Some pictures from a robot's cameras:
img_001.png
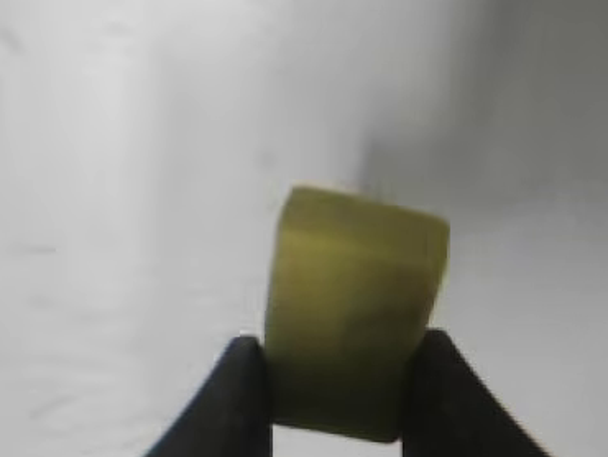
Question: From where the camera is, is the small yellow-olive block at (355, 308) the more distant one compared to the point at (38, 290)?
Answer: No.

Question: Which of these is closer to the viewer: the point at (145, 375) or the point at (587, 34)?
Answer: The point at (587, 34).

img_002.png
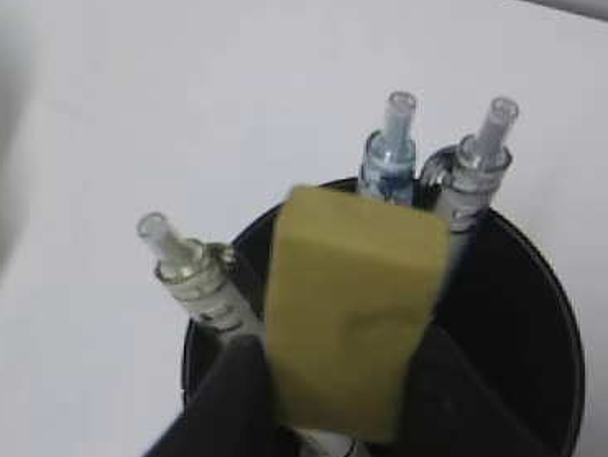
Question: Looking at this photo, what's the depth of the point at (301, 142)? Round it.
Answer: 29 cm.

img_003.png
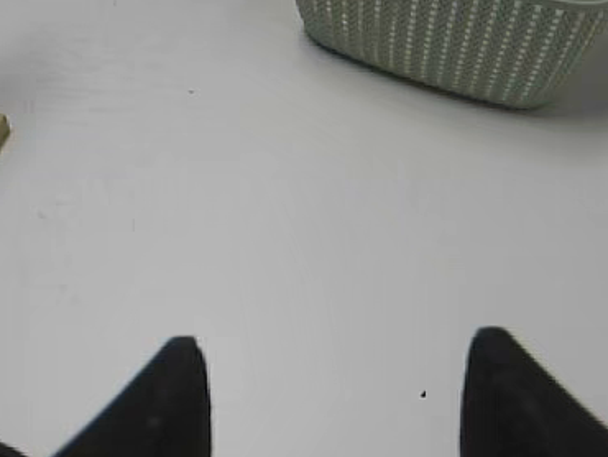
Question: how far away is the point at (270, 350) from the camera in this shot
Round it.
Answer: 38 cm.

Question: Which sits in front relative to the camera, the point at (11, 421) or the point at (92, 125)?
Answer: The point at (11, 421).

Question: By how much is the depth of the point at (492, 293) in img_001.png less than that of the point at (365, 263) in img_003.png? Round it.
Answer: 24 cm.

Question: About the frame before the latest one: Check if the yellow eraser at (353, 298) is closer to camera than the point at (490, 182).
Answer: Yes.

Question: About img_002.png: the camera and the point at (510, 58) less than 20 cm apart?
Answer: No.

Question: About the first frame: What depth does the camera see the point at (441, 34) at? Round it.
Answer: 15 cm.

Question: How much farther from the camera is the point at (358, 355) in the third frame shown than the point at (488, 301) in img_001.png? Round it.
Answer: 20 cm.

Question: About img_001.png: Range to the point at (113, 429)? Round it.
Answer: 20 cm.

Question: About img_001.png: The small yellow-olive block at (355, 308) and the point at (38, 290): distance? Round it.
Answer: 10 cm.

